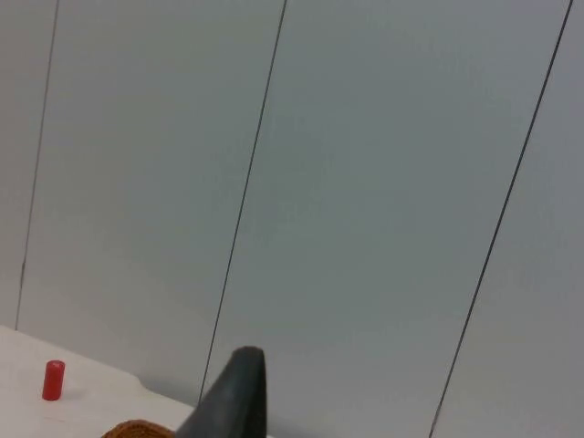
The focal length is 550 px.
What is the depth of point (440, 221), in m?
0.864
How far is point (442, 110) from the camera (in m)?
0.836
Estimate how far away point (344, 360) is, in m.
0.949
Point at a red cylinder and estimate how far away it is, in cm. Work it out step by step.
Location: (56, 367)
Edge pixels: (50, 399), (56, 360)
Size in pixels = √((56 − 50)² + (399 − 360)²) = 39 px
True size ≈ 6.8 cm
Depth = focal length × true size / size in pixels = 550 × 6.8 / 39 = 95.9 cm
